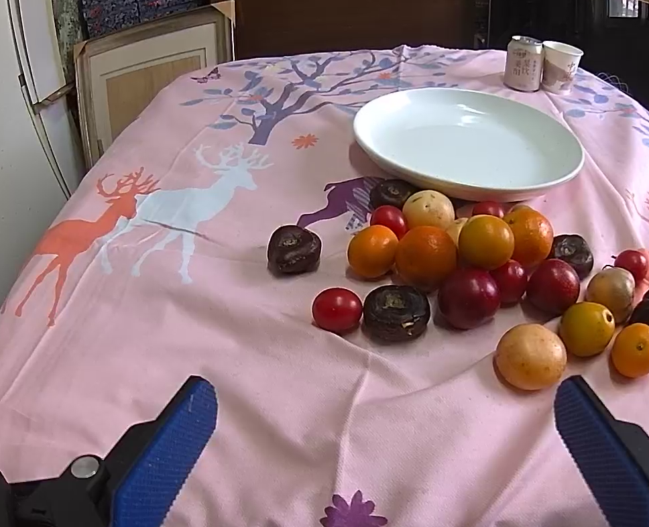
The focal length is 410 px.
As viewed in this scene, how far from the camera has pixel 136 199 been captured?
0.413m

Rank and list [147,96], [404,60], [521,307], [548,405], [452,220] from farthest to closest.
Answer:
[147,96]
[404,60]
[452,220]
[521,307]
[548,405]

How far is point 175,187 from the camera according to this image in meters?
0.422

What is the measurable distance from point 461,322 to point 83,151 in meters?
1.713

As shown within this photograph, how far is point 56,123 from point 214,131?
3.986 feet

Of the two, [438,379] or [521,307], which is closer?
[438,379]

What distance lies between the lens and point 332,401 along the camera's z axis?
0.226m

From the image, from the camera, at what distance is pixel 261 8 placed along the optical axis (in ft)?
3.929

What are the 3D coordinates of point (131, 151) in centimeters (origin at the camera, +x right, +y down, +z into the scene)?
(-26.7, -15.0, 50.7)

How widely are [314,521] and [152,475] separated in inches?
4.90

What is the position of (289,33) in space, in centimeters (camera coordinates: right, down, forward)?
(-14.2, -77.3, 124.5)

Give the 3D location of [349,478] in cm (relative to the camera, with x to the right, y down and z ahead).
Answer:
(0.9, 10.4, 18.1)

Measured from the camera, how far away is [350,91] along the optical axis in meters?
0.612

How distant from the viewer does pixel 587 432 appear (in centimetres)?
7.8

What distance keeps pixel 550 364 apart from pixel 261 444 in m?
0.167

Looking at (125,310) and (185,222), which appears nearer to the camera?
(125,310)

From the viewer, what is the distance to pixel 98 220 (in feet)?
1.286

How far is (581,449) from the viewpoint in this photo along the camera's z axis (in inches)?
3.13

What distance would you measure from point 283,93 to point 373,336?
486 mm

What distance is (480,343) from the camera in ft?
0.820

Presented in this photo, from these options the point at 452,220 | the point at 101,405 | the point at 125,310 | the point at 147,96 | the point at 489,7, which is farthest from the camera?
the point at 147,96

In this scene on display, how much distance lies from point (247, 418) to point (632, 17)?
65.36 inches

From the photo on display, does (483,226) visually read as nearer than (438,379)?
No
